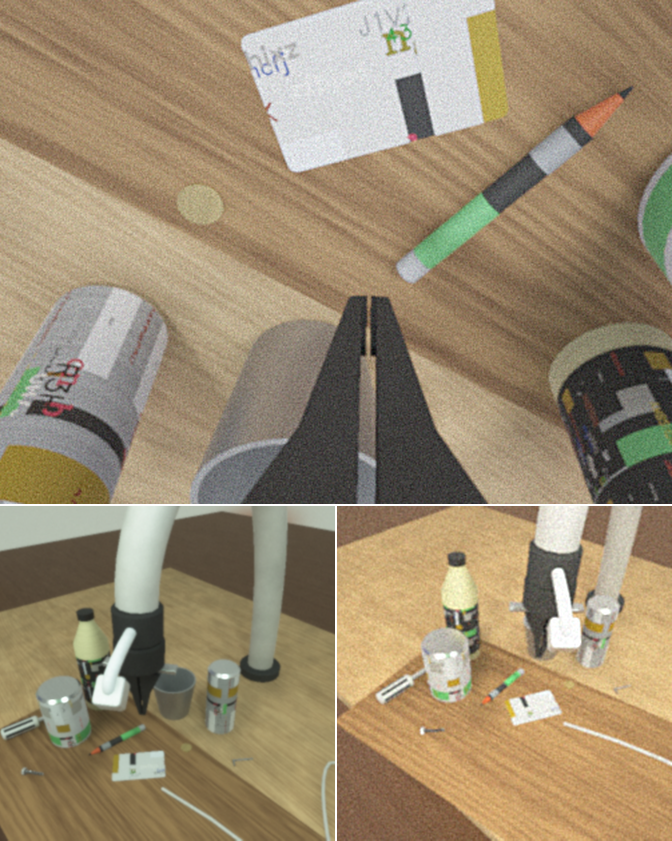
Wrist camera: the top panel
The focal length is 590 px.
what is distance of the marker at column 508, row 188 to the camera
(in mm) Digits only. 224
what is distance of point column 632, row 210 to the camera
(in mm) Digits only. 241
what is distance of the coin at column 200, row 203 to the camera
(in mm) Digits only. 241
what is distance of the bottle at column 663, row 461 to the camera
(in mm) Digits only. 219
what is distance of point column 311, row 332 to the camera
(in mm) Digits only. 270
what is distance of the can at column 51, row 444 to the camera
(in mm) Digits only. 200
